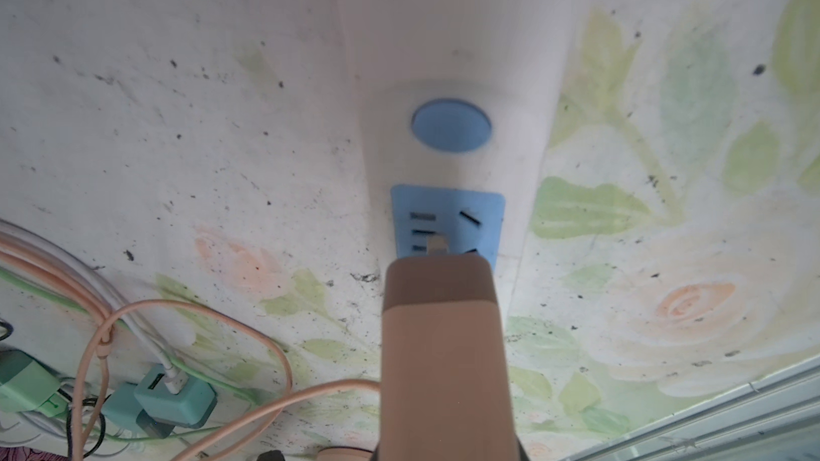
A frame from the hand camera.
How far from the camera would you say the round blue button seen at (450, 125) is in inches? Roughly is fine. Reply in plain English. The round blue button seen at (450, 125) has a depth from the camera of 3 in.
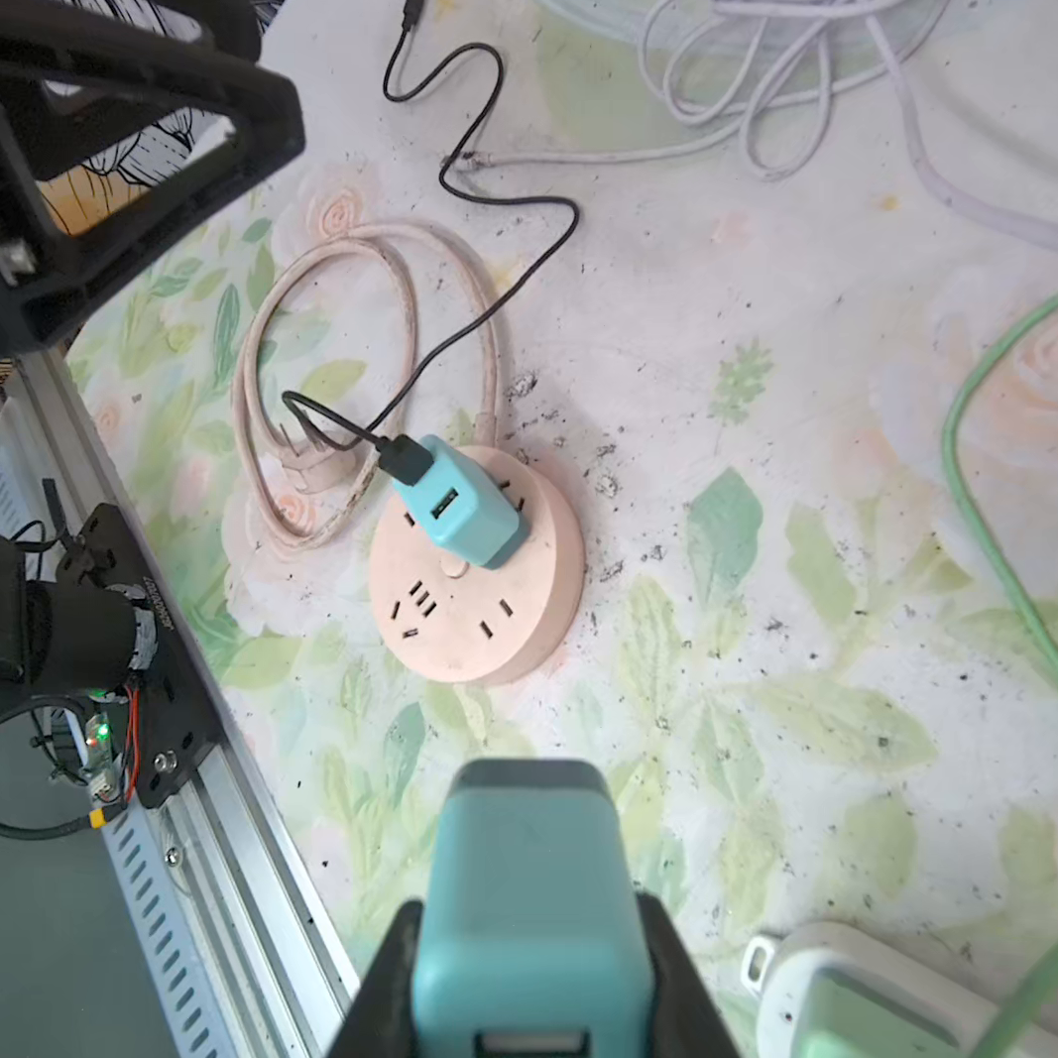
How far from the camera would you say the teal plug seen at (453, 498) is in inches? Roughly is fine. Reply in plain English. The teal plug seen at (453, 498) has a depth from the camera of 10 in.
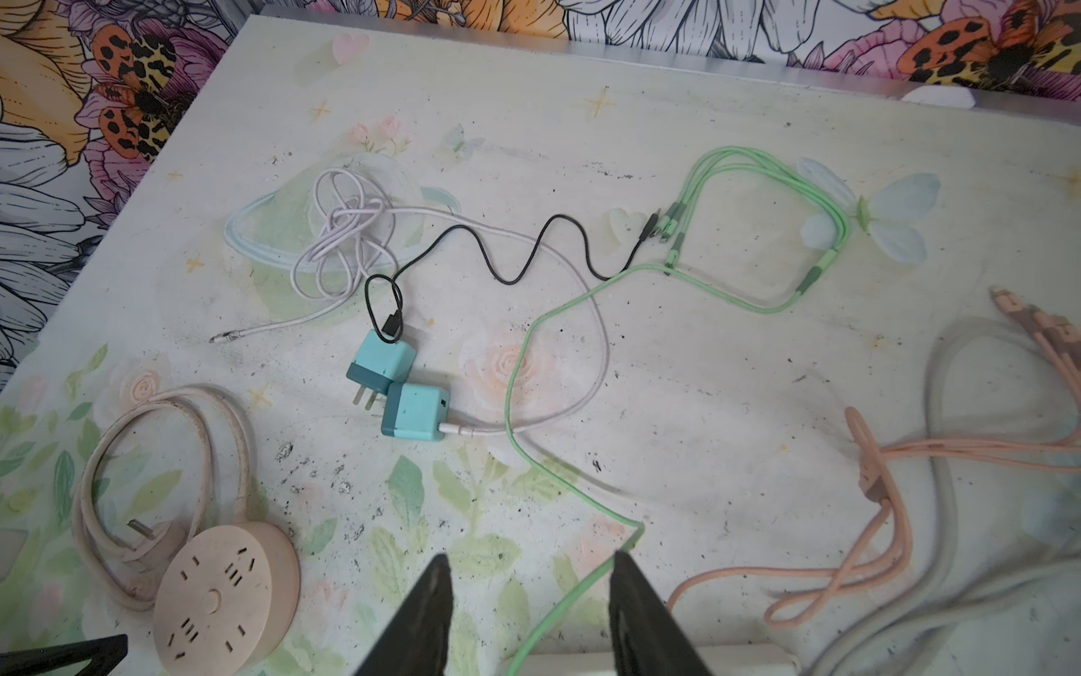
How far from the camera would you say the white power strip seen at (763, 653) is in inches? Roughly is fine. Reply in plain English. The white power strip seen at (763, 653) has a depth from the camera of 9 in.
